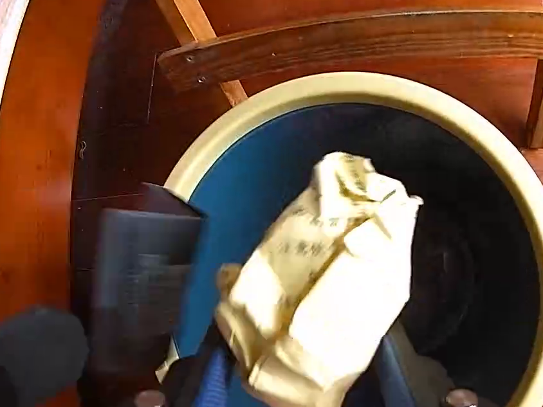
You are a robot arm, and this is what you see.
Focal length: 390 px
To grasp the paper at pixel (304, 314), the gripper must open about 42 mm.
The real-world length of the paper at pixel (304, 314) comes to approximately 71 mm.
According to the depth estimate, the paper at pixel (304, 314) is 95 mm from the camera.
